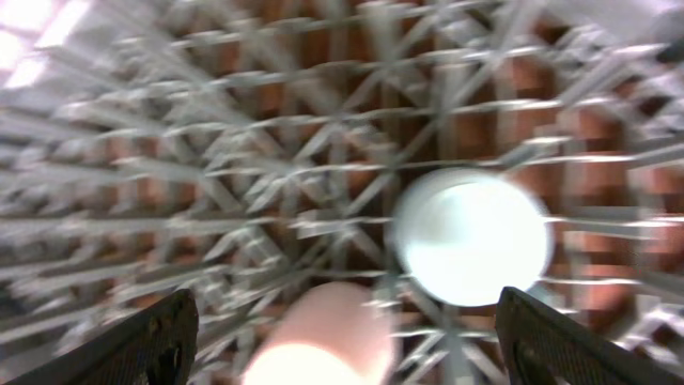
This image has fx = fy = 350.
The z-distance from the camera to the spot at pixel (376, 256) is 24.2cm.
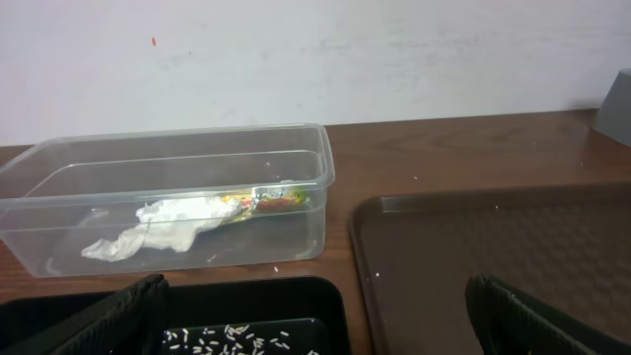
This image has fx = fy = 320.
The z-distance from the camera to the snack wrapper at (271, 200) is 27.1cm.
